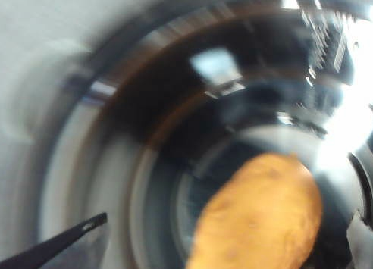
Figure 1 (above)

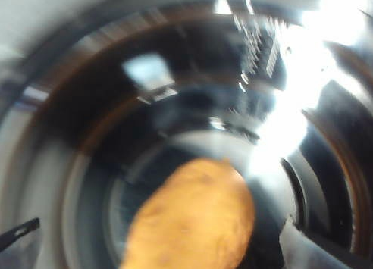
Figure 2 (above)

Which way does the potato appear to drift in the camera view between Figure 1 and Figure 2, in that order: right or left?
left
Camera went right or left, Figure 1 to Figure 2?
right
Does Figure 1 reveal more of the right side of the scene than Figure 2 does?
no
